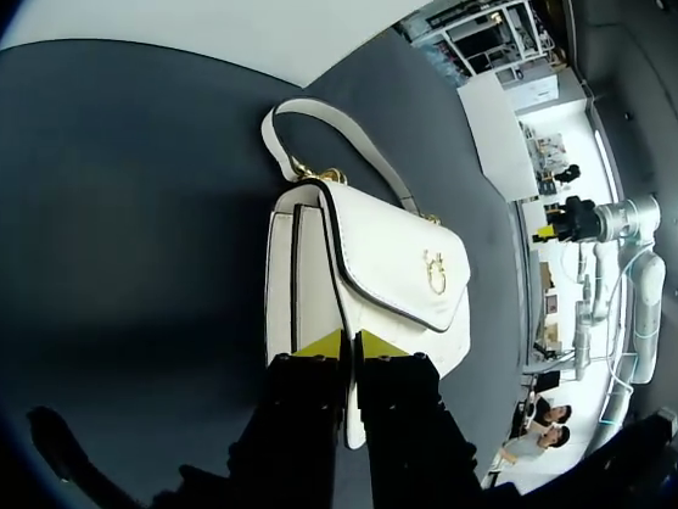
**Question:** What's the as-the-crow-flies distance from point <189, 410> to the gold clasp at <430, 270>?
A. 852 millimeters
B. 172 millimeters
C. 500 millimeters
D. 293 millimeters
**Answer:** B. 172 millimeters

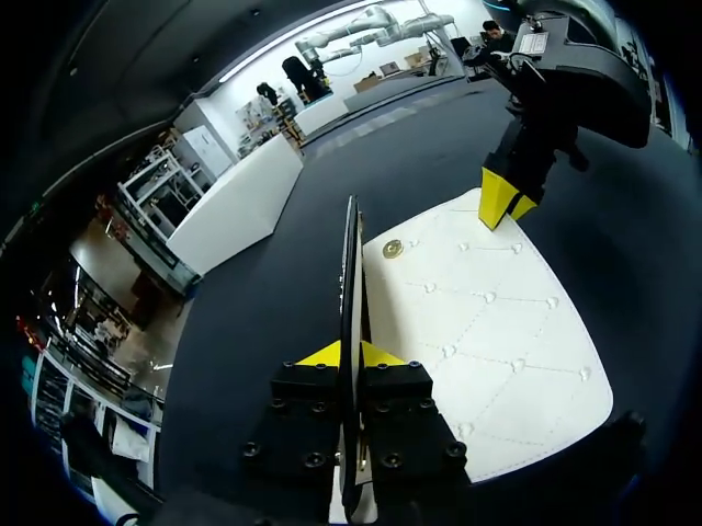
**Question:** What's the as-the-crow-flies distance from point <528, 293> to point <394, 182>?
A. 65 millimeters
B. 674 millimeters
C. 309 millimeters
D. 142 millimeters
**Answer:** C. 309 millimeters

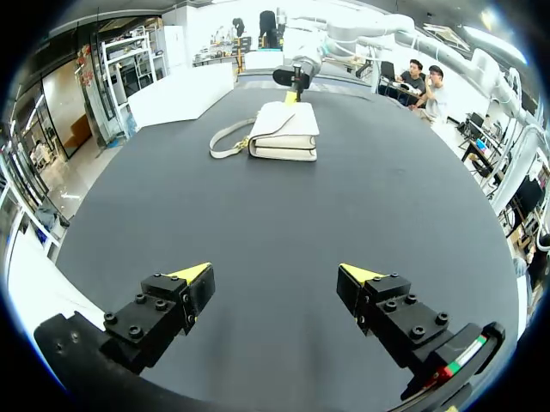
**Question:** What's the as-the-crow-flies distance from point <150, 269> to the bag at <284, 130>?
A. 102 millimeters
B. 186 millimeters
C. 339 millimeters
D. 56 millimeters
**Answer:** C. 339 millimeters

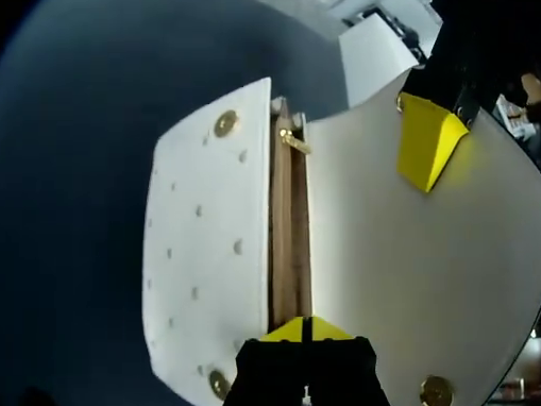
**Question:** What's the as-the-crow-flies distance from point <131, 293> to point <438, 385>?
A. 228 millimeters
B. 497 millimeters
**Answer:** A. 228 millimeters

